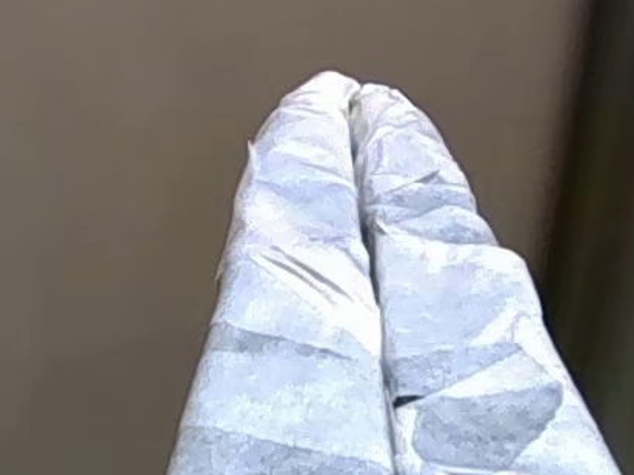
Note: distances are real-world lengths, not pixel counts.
Operator: Distance between the spot at [40, 360] and the spot at [77, 282] please
Robot: About 75 mm, straight-line.
Operator: Distance between the spot at [31, 465] and the spot at [191, 308] please
Robot: About 186 mm, straight-line.
Operator: Distance between the spot at [570, 126] and the spot at [11, 291] please
Robot: About 413 mm, straight-line.
Operator: Does the camera see the spot at [11, 291] from a shorter distance than the spot at [570, 126]? Reply YES or NO.
Robot: YES
